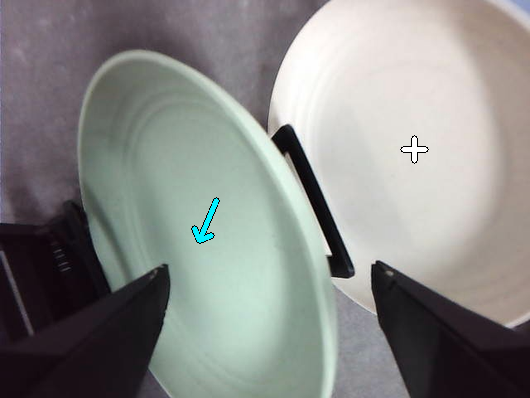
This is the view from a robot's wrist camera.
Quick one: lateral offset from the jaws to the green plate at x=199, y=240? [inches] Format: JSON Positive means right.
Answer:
{"right_in": -1.6}
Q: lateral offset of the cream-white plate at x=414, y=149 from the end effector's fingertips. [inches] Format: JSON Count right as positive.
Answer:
{"right_in": 3.4}
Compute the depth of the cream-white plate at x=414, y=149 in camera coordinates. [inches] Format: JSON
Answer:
{"value_in": 8.8}
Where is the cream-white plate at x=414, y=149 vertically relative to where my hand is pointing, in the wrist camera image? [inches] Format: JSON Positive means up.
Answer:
{"up_in": 0.8}
